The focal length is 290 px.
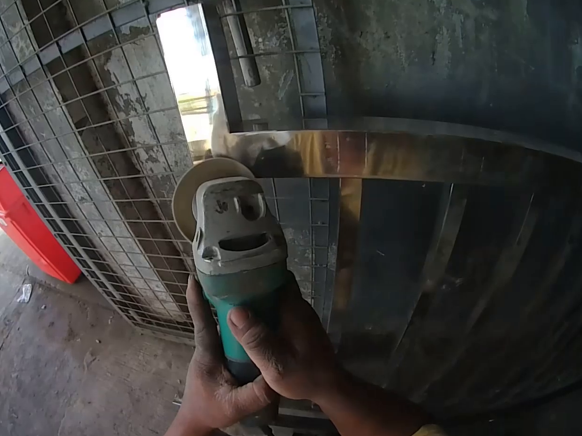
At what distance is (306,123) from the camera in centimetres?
35.2

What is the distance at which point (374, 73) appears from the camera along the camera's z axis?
41.2 centimetres

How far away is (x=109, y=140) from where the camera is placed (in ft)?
1.699

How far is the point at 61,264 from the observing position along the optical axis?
101.9 cm

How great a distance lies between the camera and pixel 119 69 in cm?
42.5

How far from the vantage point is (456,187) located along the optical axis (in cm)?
28.5

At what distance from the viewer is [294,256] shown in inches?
28.51

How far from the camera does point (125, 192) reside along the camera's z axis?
0.585 m

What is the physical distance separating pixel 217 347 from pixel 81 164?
527mm

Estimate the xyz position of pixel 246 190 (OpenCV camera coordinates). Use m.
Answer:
(-0.035, -0.022, 0.229)

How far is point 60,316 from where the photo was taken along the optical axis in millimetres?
1003

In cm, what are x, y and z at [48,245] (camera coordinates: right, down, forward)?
(-104.7, 11.3, 94.2)

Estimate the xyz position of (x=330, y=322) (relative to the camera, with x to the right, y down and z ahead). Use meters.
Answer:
(0.067, 0.159, 0.429)
